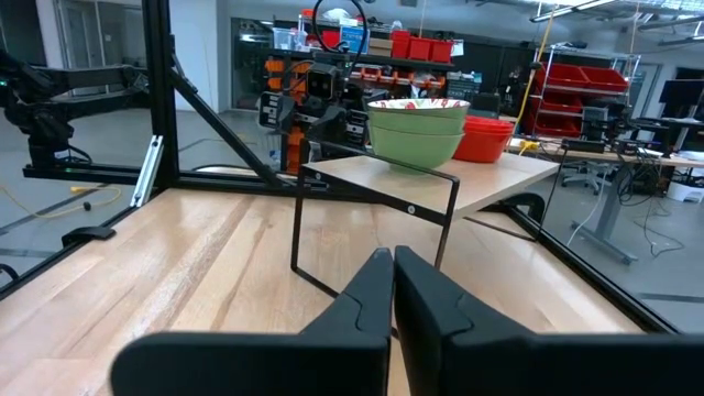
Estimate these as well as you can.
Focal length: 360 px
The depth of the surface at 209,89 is 476 centimeters.
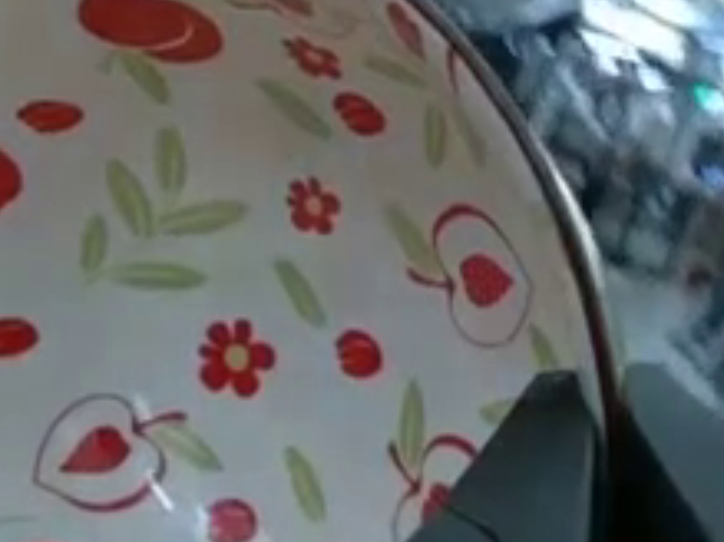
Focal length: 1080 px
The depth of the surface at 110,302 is 16 centimeters.
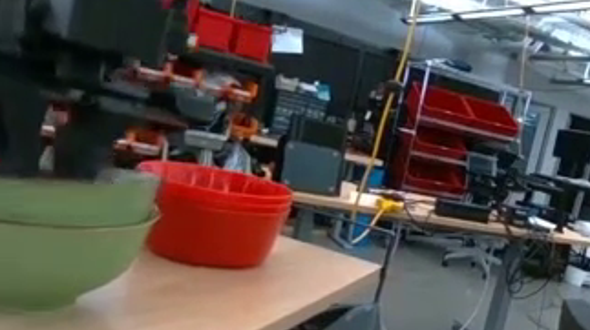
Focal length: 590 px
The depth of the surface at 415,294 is 391 centimeters.
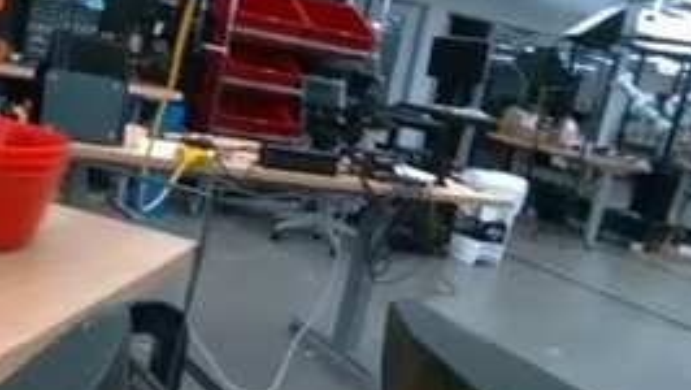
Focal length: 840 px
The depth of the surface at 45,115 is 215 centimeters.
